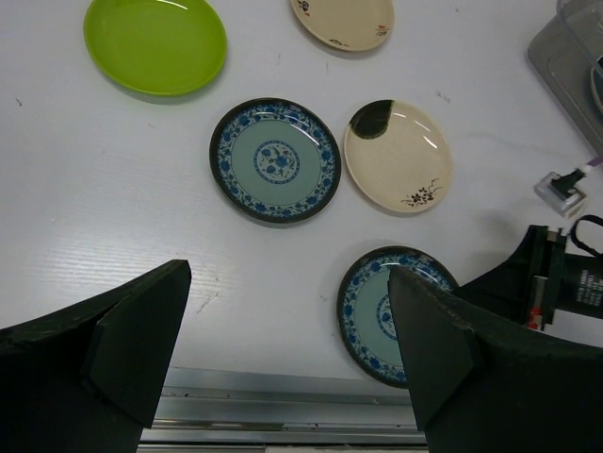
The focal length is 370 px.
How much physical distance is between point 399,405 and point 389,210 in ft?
0.727

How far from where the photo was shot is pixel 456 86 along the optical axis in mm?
531

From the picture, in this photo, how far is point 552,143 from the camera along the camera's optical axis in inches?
21.96

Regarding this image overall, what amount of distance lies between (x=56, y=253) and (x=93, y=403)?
1.059 ft

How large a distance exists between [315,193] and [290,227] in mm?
49

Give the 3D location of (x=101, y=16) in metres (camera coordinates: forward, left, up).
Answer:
(0.402, 0.220, 0.234)

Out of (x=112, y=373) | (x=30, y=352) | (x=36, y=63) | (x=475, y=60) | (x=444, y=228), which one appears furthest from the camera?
(x=475, y=60)

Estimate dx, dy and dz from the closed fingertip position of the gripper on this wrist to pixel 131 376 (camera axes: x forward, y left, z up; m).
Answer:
(-0.048, 0.041, -0.024)

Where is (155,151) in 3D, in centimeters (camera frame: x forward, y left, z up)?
(39.4, 15.6, 8.4)

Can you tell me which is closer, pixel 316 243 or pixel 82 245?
pixel 82 245

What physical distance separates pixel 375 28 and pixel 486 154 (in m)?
0.233

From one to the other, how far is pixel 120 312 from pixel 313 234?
1.088 ft

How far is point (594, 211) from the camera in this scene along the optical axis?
54.7 cm

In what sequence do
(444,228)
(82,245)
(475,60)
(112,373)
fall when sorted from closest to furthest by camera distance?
1. (112,373)
2. (82,245)
3. (444,228)
4. (475,60)

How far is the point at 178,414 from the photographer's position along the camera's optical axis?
0.347m

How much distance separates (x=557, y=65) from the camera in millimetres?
561

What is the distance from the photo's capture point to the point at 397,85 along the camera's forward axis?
1.648 feet

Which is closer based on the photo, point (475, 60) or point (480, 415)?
point (480, 415)

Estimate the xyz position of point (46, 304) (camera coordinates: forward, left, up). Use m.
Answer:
(0.336, 0.234, -0.068)

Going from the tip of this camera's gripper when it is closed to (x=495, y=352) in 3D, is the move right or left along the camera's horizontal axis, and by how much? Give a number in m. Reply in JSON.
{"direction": "right", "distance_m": 0.042}

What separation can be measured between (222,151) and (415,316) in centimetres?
33.6

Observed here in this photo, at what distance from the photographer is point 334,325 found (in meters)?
0.404

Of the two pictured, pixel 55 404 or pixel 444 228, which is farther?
pixel 444 228

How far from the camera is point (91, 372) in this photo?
0.082m

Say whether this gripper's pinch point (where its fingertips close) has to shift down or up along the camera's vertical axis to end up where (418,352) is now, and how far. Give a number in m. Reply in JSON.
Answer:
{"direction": "down", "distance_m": 0.020}

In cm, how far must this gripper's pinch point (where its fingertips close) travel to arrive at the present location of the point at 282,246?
25.8

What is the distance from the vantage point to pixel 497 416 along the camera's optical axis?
0.223 ft
